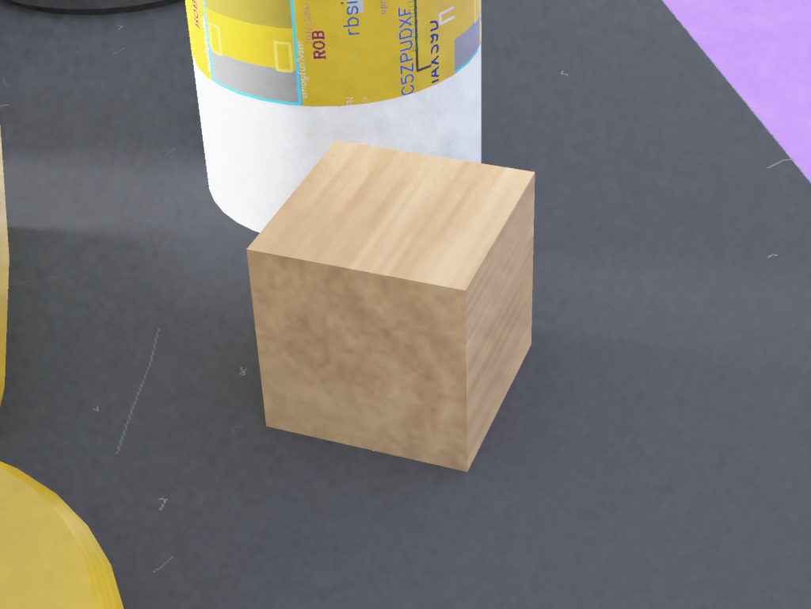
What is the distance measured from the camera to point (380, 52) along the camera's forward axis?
0.355 meters

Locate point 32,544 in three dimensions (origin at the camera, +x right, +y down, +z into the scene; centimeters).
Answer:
(-6.2, 4.0, 25.0)

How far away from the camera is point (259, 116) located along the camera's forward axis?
1.208 ft

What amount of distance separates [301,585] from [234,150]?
13.4cm

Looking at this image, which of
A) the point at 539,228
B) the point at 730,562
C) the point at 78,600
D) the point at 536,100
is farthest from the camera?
the point at 536,100

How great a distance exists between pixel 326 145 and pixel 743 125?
5.20 inches

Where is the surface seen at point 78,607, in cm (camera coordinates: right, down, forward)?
(-5.2, 4.8, 23.8)

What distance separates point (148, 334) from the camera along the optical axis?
1.167 ft

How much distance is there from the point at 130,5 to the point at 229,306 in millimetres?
176

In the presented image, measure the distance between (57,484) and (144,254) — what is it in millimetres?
87

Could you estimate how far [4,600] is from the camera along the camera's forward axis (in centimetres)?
23.9

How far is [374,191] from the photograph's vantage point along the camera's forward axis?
1.037 ft

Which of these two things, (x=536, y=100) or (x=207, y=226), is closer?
(x=207, y=226)

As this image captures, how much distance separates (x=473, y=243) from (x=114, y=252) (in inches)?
4.87

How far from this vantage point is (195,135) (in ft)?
1.424

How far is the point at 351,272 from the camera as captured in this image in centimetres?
29.3

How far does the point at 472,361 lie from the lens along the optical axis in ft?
0.984

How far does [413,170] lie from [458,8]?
0.061 metres

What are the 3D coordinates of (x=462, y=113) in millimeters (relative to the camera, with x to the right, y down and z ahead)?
(15, -49, 383)

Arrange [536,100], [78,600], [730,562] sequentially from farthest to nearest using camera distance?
[536,100]
[730,562]
[78,600]

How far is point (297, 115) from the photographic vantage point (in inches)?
14.33

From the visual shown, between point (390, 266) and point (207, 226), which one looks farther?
point (207, 226)
